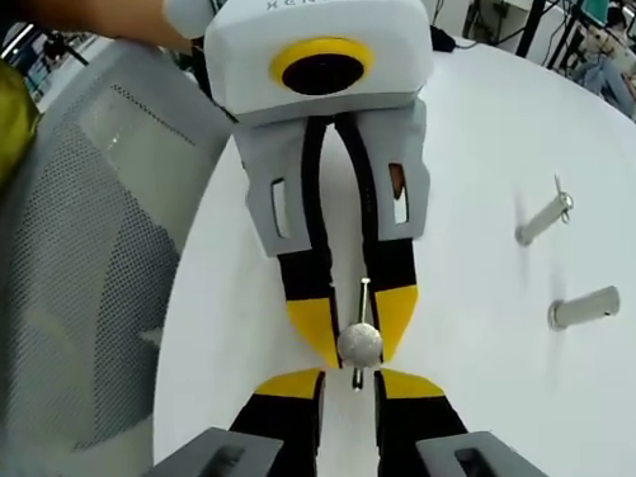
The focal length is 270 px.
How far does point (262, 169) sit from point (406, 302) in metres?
0.09

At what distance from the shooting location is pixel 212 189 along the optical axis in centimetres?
22.9

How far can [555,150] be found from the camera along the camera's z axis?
0.684 ft

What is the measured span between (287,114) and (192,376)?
18.3 cm

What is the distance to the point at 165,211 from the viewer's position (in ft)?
0.85

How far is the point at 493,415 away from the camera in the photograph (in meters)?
0.13

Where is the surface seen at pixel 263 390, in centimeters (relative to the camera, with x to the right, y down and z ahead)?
(-2.0, 5.3, 8.3)

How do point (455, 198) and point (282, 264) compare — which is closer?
point (282, 264)

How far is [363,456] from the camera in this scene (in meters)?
0.13

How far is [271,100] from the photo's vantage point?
82mm

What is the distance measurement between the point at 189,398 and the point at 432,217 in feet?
0.76

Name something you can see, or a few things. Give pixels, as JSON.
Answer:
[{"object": "mesh office chair", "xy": [75, 263]}, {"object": "thin cotter pin", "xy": [362, 306]}]

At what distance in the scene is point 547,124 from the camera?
0.738ft

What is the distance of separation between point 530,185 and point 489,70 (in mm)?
215

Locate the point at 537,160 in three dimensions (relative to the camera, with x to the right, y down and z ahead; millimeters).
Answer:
(227, -87, 204)

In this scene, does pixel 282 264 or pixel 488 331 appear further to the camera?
pixel 488 331

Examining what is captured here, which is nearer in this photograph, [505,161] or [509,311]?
[509,311]

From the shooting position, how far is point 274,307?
0.18m
